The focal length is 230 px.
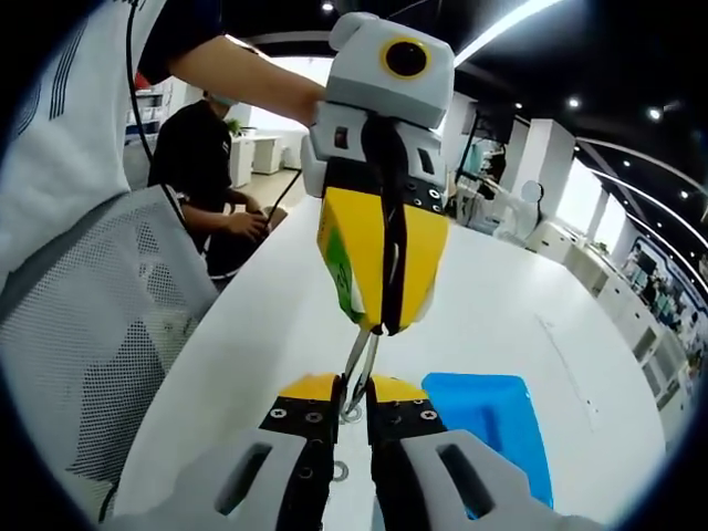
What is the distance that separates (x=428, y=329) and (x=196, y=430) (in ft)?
0.989

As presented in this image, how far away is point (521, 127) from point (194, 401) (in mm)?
5118

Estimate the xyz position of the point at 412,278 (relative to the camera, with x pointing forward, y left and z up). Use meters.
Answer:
(0.083, -0.020, -0.003)

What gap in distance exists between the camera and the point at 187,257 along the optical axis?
0.750 ft

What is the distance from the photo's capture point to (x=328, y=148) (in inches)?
3.83

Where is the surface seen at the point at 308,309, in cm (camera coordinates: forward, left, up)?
(29.2, 6.2, -4.9)

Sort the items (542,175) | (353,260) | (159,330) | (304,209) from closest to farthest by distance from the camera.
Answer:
(353,260)
(159,330)
(304,209)
(542,175)

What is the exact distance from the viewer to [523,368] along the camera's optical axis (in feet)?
0.857

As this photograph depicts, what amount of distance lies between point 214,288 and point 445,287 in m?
0.379

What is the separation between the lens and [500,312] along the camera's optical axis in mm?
376

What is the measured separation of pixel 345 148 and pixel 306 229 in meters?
0.398

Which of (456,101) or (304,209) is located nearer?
(304,209)

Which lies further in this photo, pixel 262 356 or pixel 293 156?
pixel 293 156

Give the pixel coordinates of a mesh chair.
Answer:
[133, 332]

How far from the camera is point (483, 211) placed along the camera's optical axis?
2.174m

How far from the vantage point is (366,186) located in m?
0.093

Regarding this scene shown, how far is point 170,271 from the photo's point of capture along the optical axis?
215mm

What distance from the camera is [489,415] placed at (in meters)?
0.193
